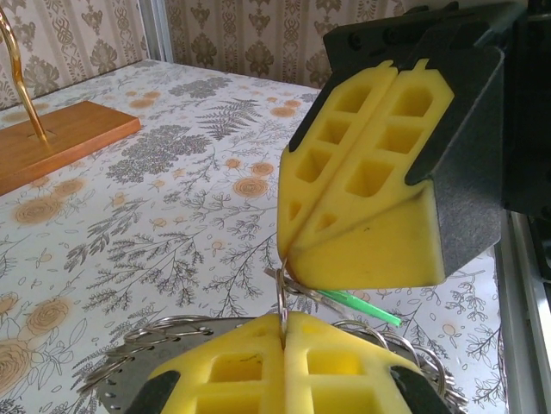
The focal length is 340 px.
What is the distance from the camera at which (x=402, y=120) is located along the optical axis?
0.275 feet

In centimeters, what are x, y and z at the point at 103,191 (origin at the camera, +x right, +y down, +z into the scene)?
(-19.3, -1.7, 36.8)

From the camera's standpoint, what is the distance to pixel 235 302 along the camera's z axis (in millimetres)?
262

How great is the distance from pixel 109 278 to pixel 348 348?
0.26 meters

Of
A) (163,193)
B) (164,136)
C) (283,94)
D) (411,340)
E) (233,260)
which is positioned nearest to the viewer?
(411,340)

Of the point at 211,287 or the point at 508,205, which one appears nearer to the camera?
the point at 508,205

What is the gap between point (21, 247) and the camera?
0.30 m

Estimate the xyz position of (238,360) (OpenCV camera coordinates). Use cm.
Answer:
(-0.9, 3.4, 7.3)

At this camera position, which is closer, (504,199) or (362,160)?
(362,160)

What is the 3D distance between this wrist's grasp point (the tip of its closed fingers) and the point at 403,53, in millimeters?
89

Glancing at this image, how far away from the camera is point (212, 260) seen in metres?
0.30

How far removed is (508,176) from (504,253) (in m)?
0.25

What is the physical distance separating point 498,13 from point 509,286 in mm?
270

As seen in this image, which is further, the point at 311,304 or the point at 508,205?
the point at 311,304

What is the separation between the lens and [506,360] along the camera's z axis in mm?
232

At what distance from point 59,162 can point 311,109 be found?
1.307ft

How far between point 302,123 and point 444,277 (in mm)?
62

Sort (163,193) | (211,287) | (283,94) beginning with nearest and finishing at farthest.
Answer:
(211,287) → (163,193) → (283,94)

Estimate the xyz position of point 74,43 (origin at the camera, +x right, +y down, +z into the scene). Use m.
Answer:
(-0.379, -0.304, 0.617)

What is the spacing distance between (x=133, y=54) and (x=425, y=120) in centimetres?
82.1

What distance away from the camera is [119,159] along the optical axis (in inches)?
16.63

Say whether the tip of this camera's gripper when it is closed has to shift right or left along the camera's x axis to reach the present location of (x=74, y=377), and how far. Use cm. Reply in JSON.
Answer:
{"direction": "left", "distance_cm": 13.3}

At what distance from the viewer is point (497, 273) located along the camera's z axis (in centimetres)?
29.3

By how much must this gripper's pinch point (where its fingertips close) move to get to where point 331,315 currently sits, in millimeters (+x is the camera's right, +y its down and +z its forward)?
(39, 48, 162)

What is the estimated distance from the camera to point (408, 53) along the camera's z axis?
0.322 ft

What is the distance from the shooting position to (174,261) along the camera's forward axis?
293 millimetres

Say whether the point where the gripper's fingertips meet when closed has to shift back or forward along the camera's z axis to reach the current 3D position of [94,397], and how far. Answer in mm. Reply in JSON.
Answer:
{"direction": "forward", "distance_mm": 111}
